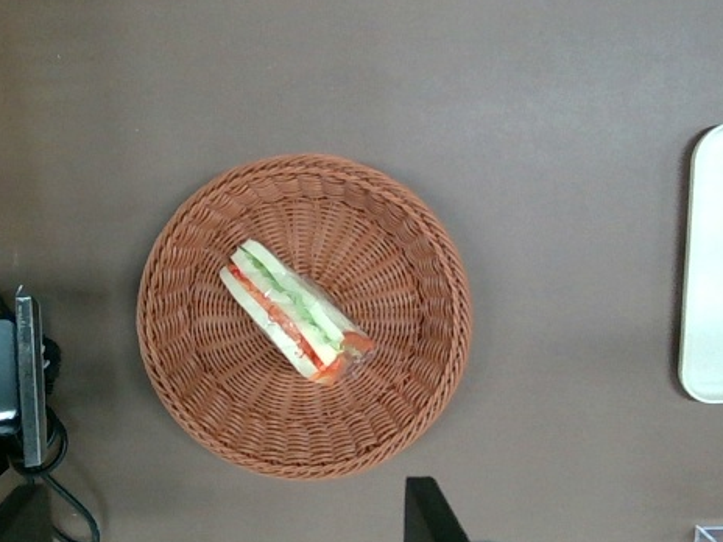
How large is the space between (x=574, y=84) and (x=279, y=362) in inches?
14.63

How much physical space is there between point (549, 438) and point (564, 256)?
0.184 meters

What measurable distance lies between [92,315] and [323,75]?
0.318m

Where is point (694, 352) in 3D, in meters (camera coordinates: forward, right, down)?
(0.608, 0.320, 0.080)

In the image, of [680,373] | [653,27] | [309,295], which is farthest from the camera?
[680,373]

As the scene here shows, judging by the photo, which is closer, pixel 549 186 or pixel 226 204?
pixel 226 204

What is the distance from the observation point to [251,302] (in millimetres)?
506

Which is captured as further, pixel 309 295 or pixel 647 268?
pixel 647 268

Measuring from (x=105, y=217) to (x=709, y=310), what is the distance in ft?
1.916

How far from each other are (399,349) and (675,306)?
0.879 feet

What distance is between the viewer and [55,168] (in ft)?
1.801

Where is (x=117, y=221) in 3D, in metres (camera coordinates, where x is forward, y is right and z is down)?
(0.560, -0.233, -0.047)

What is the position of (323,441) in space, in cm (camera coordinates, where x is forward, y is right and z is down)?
(57.5, -3.7, 16.4)

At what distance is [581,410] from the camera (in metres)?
0.613

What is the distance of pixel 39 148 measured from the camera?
0.545 metres

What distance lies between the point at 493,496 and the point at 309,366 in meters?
0.283

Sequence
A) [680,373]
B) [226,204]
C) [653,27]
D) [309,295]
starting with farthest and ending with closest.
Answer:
[680,373] → [653,27] → [226,204] → [309,295]

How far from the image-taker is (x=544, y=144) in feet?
1.875

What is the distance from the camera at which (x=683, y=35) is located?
22.18 inches

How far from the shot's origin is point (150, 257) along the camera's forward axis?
0.510 meters

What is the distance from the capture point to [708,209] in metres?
0.586

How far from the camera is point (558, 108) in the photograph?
0.567 metres

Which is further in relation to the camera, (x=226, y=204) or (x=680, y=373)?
(x=680, y=373)
